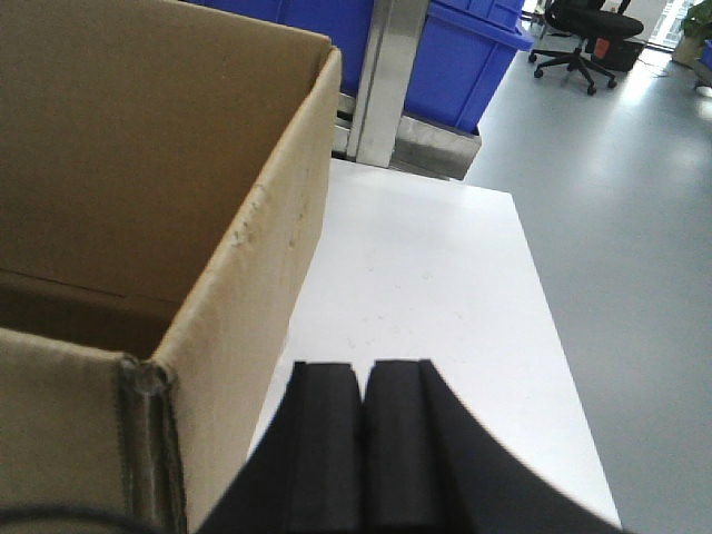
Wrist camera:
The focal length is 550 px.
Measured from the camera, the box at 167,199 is 15.4 inches away.
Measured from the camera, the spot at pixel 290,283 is 11.9 inches away.
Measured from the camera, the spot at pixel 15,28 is 13.1 inches away.
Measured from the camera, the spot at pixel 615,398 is 60.2 inches away.
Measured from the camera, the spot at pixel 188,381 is 5.2 inches away.
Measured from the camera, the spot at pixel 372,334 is 20.6 inches away.
